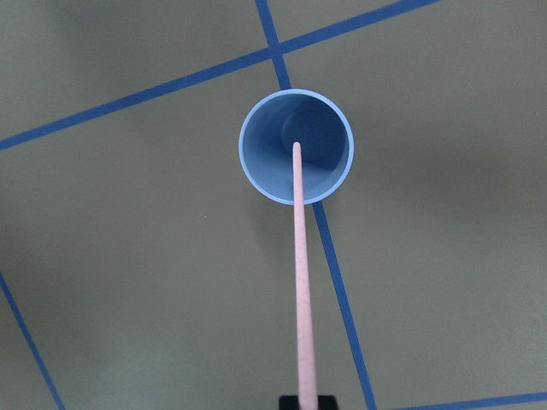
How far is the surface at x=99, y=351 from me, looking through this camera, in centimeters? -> 48.5 centimeters
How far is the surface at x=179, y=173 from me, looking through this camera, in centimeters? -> 40.4 centimeters
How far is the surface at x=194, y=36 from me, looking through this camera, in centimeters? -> 36.5 centimeters
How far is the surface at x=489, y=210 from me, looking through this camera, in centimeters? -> 35.8 centimeters
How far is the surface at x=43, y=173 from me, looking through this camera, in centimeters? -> 43.3 centimeters
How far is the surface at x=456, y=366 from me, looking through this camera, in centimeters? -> 40.5 centimeters
